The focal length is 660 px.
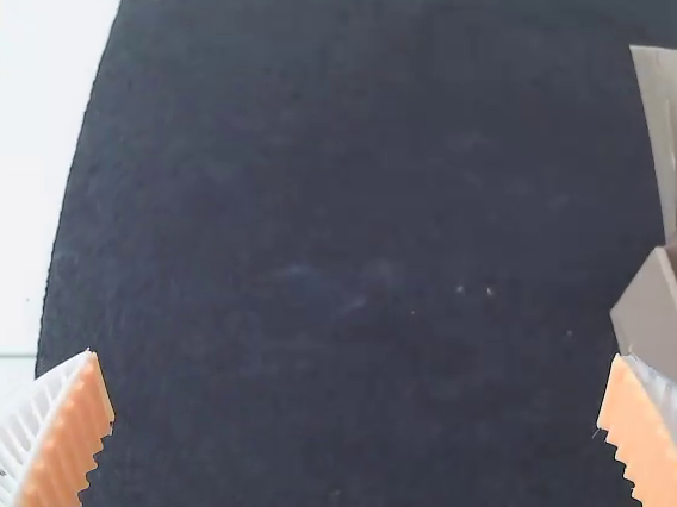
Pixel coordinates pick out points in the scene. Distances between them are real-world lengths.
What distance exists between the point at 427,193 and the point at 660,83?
191 mm

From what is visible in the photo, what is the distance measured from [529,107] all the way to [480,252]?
0.513 feet

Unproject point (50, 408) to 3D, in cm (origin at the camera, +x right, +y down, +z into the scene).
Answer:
(-5.4, 2.8, 10.8)

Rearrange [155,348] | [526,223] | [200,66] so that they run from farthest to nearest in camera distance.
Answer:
1. [200,66]
2. [526,223]
3. [155,348]

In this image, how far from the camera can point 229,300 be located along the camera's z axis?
42.4cm

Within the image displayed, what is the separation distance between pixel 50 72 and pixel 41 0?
0.506ft

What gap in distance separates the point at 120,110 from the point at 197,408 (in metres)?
0.274

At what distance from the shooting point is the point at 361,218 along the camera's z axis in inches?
18.04

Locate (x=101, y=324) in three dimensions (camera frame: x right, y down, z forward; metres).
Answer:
(-0.159, 0.047, 0.413)

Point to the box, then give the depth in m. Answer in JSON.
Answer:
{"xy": [670, 315], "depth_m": 0.330}

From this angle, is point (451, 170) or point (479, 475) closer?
point (479, 475)

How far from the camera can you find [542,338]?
40.9 cm

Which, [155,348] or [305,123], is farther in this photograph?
[305,123]

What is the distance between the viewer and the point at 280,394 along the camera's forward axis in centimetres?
39.0

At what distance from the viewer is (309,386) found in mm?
393

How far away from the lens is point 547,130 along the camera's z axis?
506 millimetres

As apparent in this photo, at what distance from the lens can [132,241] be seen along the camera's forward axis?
1.470 ft

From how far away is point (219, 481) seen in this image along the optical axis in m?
0.361
